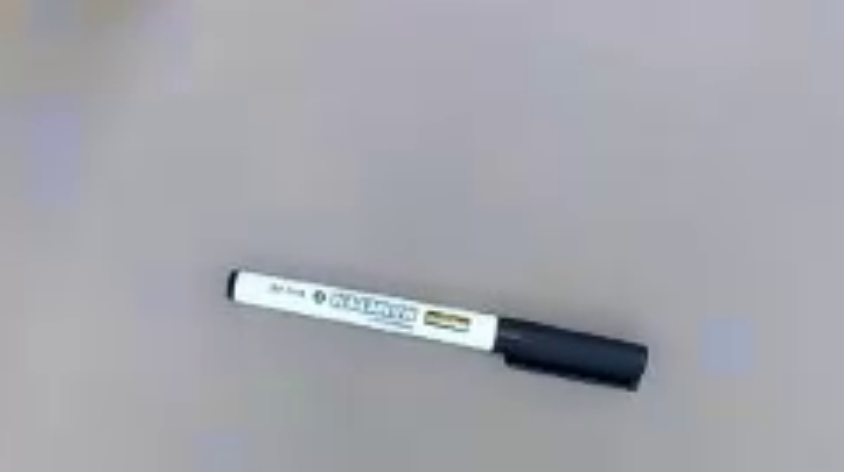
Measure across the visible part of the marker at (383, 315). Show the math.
Actual size ~ 13.9 cm
Endpoints: (228, 283), (646, 370)
Apparent size = sqrt((646 - 228)**2 + (370 - 283)**2) = 427 px
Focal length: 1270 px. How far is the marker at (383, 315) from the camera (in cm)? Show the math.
Depth = focal length * actual size / apparent size = 1270 * 13.9 / 427 = 41.3 cm
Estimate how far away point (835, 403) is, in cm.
39.7
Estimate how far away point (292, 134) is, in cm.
40.3
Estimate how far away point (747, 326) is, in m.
0.396
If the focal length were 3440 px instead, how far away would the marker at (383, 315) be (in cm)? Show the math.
Depth = focal length * actual size / apparent size = 3440 * 13.9 / 427 = 112.0 cm
